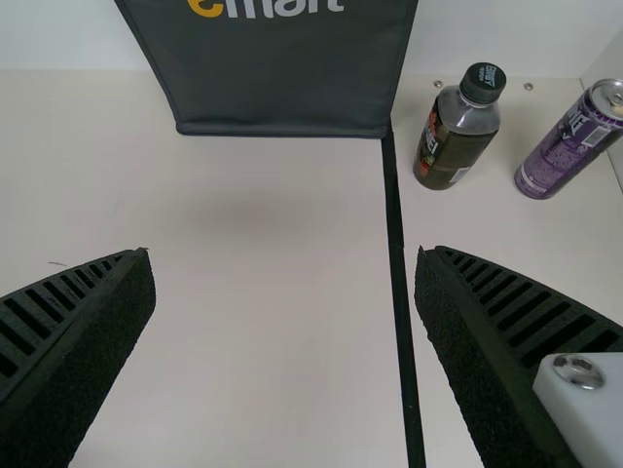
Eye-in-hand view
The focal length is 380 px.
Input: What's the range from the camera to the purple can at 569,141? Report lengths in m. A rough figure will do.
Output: 0.42m
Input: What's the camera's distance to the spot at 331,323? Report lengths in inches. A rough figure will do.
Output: 17in
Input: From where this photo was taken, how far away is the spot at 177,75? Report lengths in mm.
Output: 458mm
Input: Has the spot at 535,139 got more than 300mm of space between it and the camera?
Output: yes
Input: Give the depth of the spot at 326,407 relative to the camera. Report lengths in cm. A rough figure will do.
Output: 40cm
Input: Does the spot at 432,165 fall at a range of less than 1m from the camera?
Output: yes
